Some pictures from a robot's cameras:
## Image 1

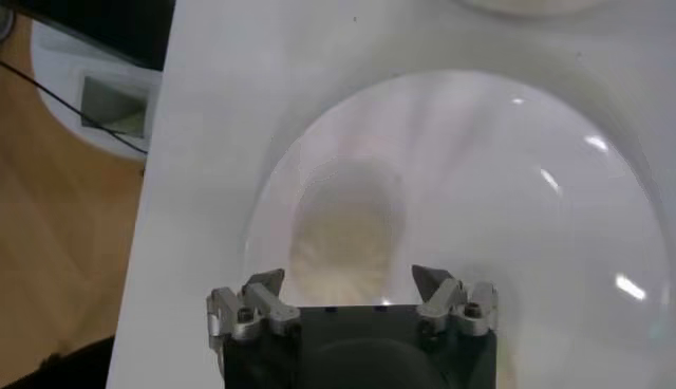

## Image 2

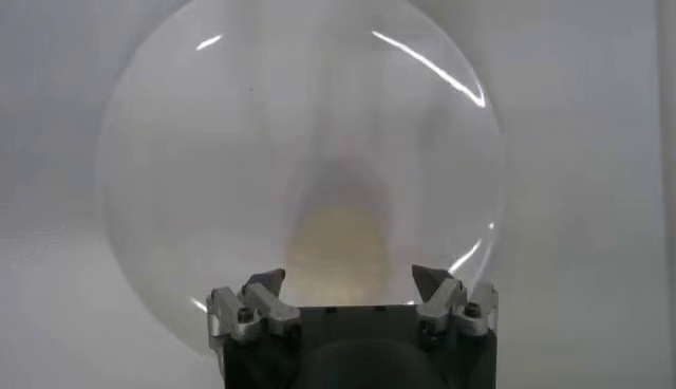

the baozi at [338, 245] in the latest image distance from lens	0.290 m
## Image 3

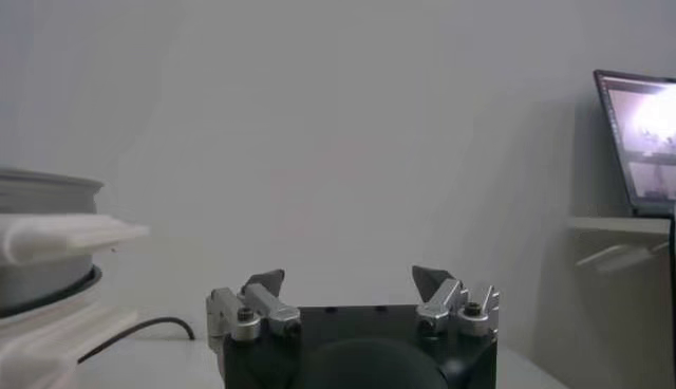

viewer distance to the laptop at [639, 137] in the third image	0.570 m
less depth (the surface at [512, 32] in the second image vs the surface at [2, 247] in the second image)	the surface at [2, 247] in the second image
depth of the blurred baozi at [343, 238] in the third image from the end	0.286 m
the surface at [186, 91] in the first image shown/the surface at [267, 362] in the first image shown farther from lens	the surface at [186, 91] in the first image shown
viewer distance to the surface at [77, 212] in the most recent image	0.221 m
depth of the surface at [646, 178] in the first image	0.283 m
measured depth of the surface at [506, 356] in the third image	0.535 m
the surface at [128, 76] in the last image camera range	0.525 m
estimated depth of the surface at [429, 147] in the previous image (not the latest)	0.300 m
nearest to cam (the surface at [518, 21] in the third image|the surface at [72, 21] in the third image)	the surface at [72, 21] in the third image
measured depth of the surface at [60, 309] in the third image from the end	1.084 m
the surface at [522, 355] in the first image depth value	0.280 m
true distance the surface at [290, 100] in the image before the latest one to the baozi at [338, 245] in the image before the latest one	0.128 m
